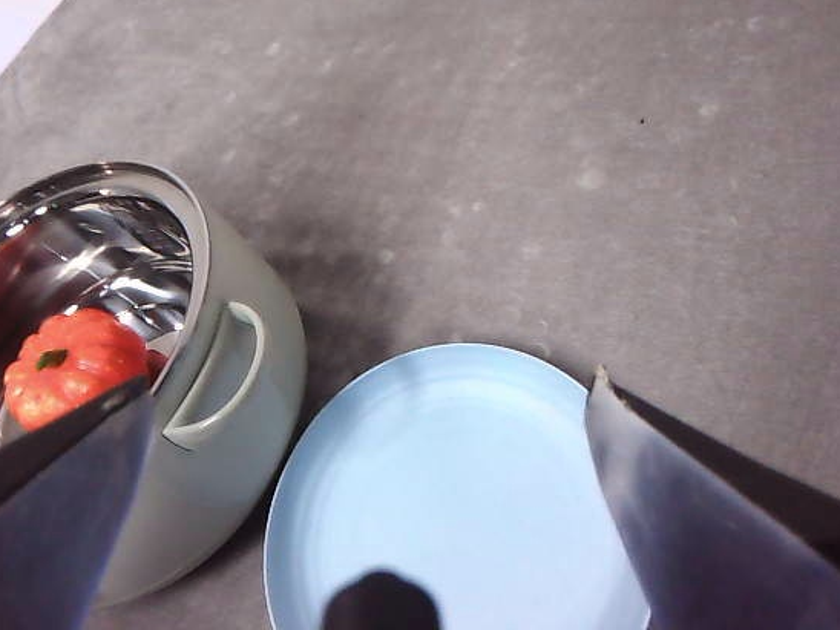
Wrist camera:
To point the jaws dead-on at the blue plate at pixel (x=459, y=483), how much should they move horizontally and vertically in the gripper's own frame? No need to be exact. The gripper should go 5 centimeters right and 18 centimeters down.
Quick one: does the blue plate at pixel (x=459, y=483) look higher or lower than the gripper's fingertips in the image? In the image, the blue plate at pixel (x=459, y=483) appears lower than the gripper's fingertips.
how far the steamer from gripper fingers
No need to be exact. It's 22 centimeters.
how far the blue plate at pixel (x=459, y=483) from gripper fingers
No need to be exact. It's 27 centimeters.
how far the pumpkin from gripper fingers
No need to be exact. It's 31 centimeters.
